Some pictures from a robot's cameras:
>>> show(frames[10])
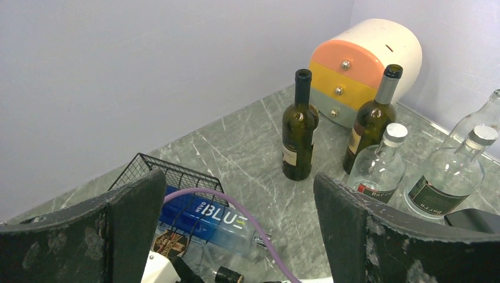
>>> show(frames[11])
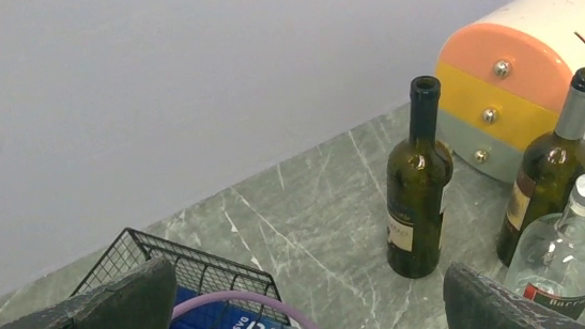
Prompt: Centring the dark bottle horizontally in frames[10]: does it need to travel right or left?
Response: Left

